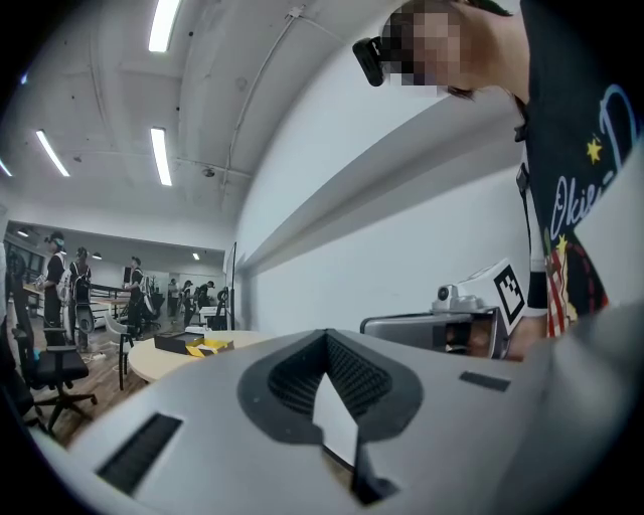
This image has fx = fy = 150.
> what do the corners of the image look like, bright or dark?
the corners are dark, with a rounded black vignette like a fisheye lens gives.
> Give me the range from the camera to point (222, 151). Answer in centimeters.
188.6
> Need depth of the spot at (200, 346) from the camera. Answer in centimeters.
66.3
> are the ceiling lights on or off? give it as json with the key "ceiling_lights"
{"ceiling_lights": "on"}
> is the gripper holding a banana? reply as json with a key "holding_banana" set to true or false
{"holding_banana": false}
